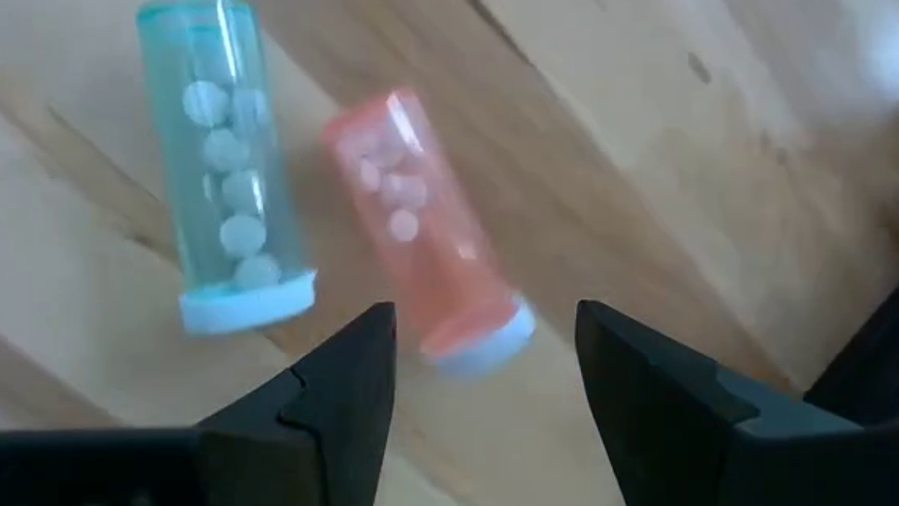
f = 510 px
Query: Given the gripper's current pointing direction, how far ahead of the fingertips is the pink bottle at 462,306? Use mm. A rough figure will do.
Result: around 17 millimeters
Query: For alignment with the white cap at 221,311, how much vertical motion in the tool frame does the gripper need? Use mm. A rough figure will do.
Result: 6 millimeters up
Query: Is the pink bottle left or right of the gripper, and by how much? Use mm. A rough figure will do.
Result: 7 millimeters to the left
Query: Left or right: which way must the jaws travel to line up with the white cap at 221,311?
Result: left
